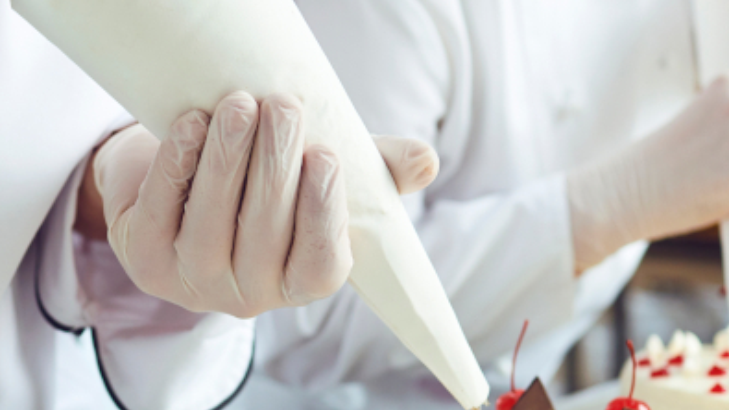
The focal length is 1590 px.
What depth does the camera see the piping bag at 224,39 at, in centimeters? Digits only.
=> 70.7
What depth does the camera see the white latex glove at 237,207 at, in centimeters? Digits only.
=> 77.0
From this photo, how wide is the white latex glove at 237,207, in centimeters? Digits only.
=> 10.9
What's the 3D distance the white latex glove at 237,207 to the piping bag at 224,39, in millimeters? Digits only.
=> 96
